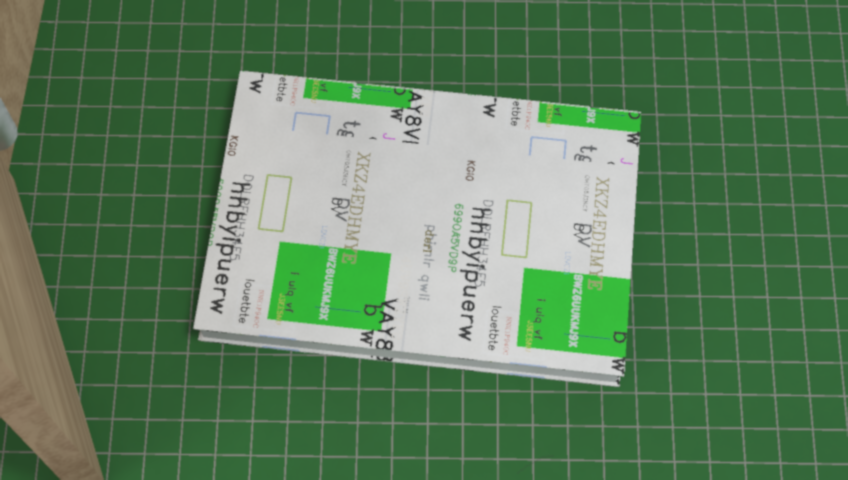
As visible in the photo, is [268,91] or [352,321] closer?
[352,321]

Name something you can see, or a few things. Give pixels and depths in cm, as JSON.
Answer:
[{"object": "book", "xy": [424, 229], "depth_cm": 67.8}]

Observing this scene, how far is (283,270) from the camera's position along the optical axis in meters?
0.670

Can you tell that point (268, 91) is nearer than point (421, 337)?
No

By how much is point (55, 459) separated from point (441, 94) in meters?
0.246

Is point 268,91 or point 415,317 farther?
point 268,91

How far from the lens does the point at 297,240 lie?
67.6 cm

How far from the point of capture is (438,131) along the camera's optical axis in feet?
2.288

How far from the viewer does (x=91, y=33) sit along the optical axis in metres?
0.736

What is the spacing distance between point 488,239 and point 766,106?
158 mm

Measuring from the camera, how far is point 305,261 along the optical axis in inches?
26.46

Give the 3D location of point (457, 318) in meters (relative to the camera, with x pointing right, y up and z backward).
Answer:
(0.015, -0.035, -0.662)

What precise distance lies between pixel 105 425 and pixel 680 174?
290mm

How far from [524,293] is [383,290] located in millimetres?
63

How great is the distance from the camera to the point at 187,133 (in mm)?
715

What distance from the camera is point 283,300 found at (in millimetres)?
665

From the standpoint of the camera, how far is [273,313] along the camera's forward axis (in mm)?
663

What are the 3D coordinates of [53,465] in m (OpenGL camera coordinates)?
(-0.150, -0.091, -0.603)
